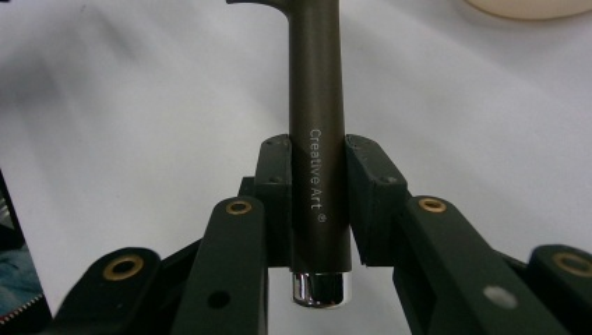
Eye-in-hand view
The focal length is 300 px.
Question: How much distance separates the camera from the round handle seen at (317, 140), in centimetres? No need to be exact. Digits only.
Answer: 8

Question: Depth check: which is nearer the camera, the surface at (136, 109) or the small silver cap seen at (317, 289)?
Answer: small silver cap seen at (317, 289)

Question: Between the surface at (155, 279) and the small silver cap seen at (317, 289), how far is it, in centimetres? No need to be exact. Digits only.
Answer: 4

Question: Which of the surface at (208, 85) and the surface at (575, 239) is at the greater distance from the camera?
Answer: surface at (208, 85)

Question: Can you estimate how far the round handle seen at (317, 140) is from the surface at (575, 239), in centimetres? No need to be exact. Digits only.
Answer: 13

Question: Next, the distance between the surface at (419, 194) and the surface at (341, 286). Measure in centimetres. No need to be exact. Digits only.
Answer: 9

